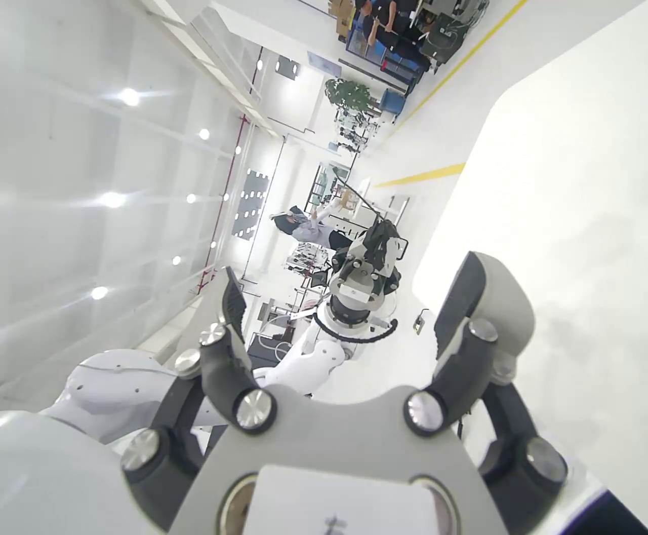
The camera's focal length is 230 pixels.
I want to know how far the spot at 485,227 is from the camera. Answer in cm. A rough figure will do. 48 cm
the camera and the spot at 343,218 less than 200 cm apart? no
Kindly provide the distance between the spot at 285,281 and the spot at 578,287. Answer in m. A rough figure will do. 7.54 m
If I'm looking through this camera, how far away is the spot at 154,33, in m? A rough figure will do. 4.14 m
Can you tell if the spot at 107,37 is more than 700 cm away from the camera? no
